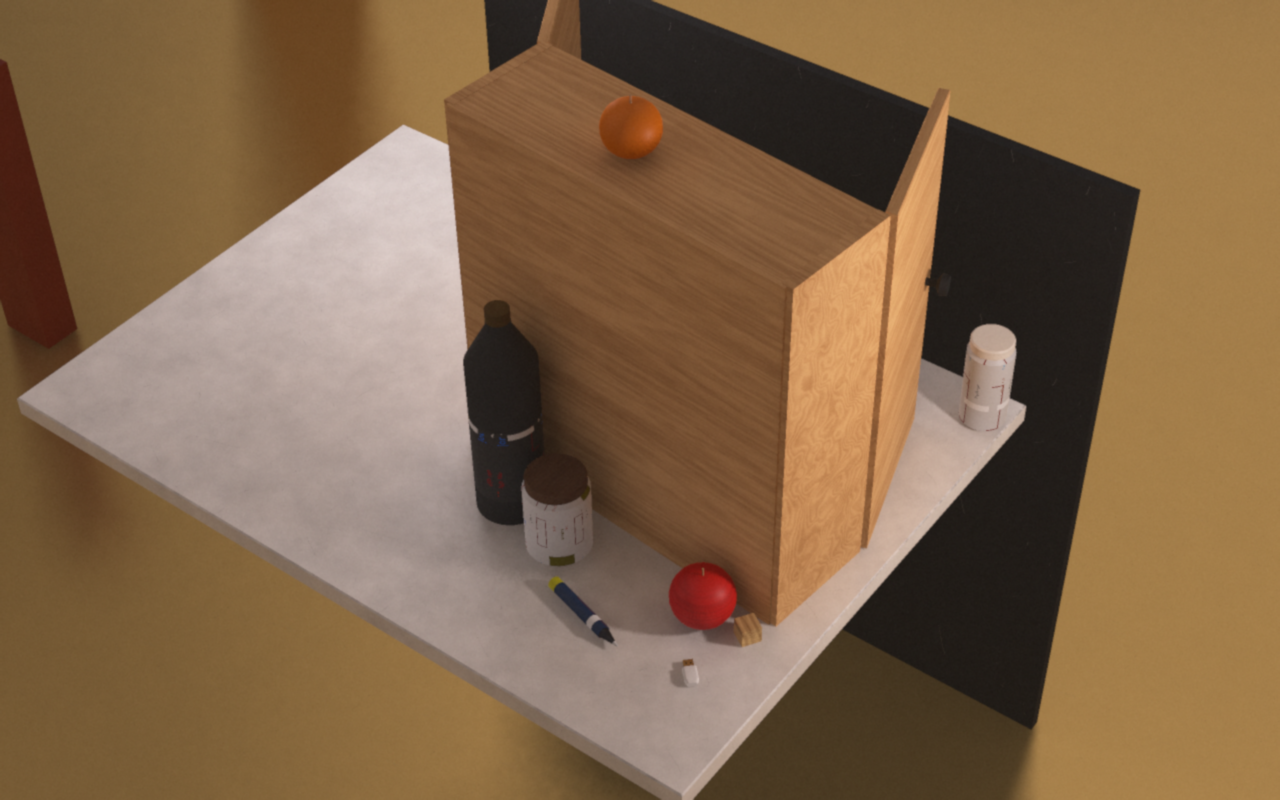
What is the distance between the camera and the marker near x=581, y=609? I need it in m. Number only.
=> 2.36
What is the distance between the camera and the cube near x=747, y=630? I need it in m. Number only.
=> 2.32
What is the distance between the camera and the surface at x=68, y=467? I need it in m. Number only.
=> 3.84
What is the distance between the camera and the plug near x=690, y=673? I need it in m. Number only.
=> 2.30
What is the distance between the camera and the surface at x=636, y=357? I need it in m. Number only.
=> 2.26
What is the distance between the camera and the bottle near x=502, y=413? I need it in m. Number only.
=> 2.35
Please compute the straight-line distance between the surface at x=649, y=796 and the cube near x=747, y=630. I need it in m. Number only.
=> 1.03
